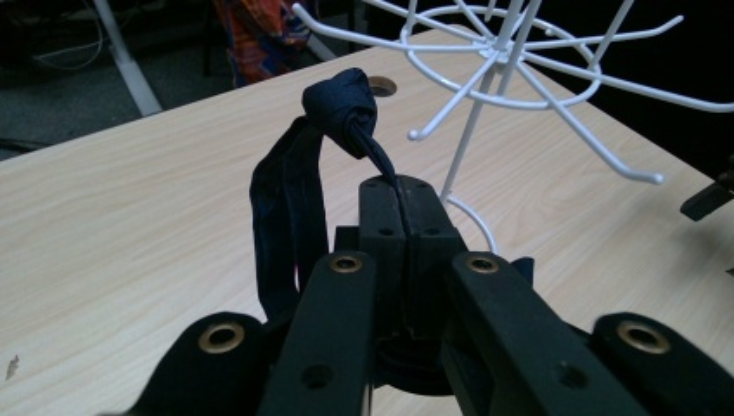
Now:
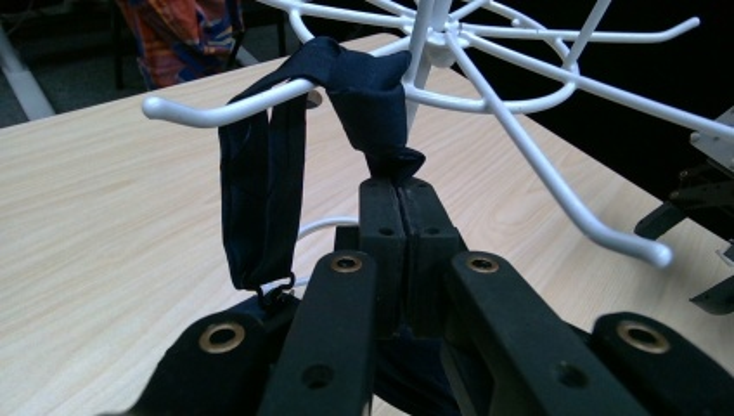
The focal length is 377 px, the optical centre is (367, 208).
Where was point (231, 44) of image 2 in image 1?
[308, 35]
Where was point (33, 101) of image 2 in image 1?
[139, 89]
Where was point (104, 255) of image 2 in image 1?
[237, 209]
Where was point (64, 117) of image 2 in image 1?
[199, 104]
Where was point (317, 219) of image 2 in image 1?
hidden
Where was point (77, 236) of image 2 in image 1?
[217, 194]
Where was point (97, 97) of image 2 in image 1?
[189, 84]
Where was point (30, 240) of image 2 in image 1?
[188, 195]
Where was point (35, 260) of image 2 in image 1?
[193, 210]
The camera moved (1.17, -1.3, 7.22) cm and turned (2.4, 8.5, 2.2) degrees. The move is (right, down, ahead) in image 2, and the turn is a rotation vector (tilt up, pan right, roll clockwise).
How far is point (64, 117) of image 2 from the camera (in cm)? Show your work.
In image 1: (199, 104)
Lens distortion: small
Without the rotation = (199, 104) rotated by (-2.4, -8.5, -2.2) degrees = (125, 121)
Disparity in x = 125 - 64 = 61 px
Pixels from centre = 125 - 367 = -242 px
Depth = (focal length * move right - pixels from centre * move ahead) / disparity = (377 * 1.17 - (-242) * 7.22) / 61 = (441.09 - (-1747.24)) / 61 = 2188.33 / 61 = 35.9 cm
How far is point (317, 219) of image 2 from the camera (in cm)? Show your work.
In image 1: hidden, so can't triangulate
Estimated depth ≈ 32.7 cm
